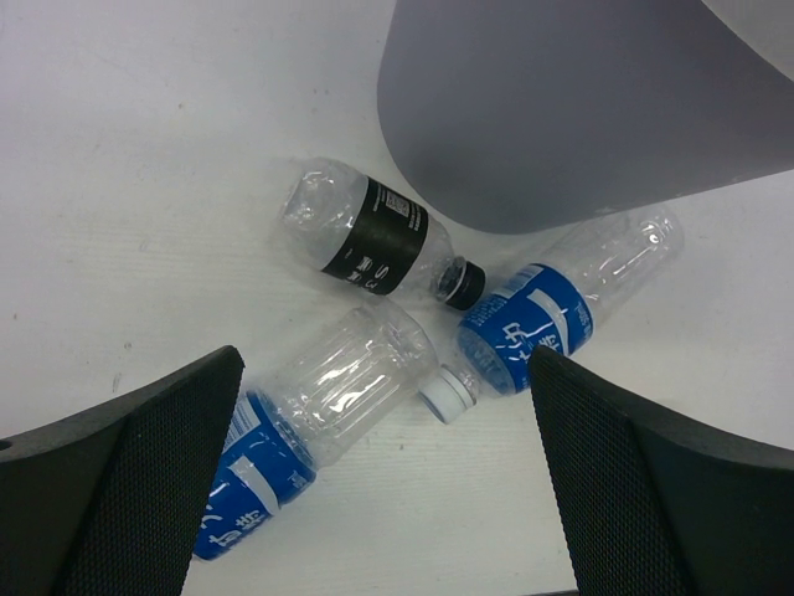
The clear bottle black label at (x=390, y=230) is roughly 4 cm across.
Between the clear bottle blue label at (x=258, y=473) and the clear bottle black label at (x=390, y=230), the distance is 14 cm.
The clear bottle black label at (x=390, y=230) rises 6 cm from the work surface.
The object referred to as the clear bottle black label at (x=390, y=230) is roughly 6 cm long.
